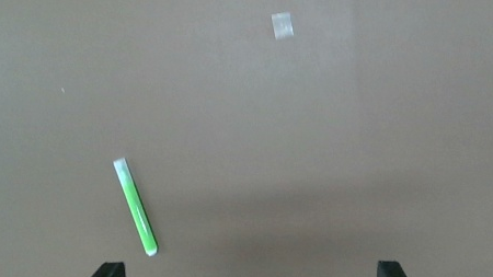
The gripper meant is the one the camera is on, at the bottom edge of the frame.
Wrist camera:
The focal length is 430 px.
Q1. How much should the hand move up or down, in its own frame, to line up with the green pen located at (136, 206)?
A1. 9.9 centimeters down

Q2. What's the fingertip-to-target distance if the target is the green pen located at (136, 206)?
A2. about 43.8 centimeters

